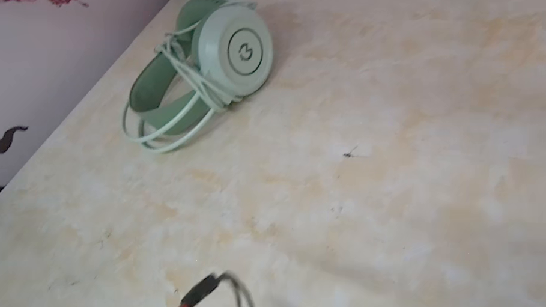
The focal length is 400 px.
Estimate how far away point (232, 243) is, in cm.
39.5
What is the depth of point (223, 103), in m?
0.488
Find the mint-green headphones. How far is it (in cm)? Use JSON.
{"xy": [217, 47], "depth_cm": 45.5}
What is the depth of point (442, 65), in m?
0.420
